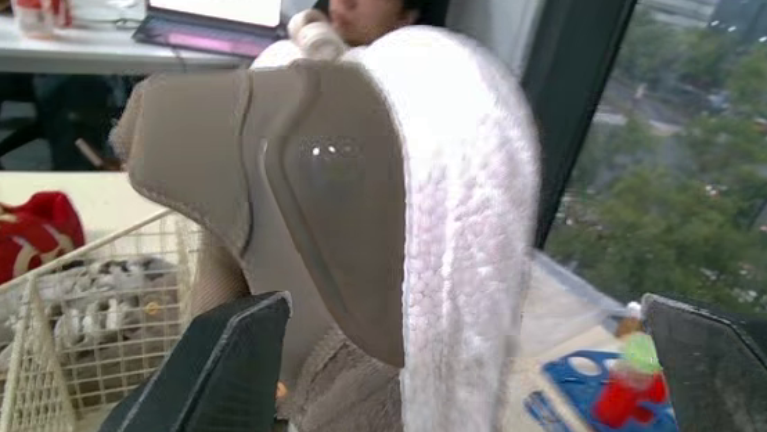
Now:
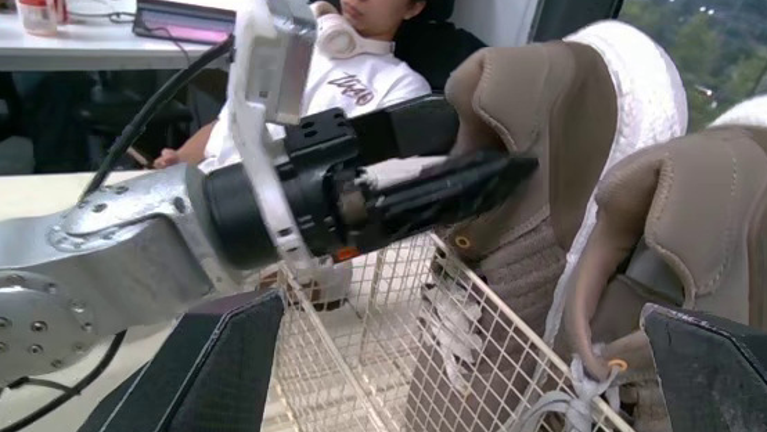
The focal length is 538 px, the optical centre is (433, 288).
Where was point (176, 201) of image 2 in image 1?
out of view
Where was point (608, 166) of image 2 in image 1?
hidden
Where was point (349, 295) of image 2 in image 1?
hidden
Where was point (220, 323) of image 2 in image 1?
on the gripper
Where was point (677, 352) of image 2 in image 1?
on the gripper
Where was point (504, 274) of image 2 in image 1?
hidden
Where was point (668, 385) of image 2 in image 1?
on the gripper
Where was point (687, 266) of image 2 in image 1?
hidden
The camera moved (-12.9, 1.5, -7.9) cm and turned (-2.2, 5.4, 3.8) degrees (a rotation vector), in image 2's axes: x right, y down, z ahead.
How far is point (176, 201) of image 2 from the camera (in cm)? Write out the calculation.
Match in image 1: out of view, so can't triangulate
Estimated depth ≈ 21.0 cm
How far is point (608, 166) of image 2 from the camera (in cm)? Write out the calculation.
Match in image 1: hidden, so can't triangulate
Estimated depth ≈ 25.7 cm
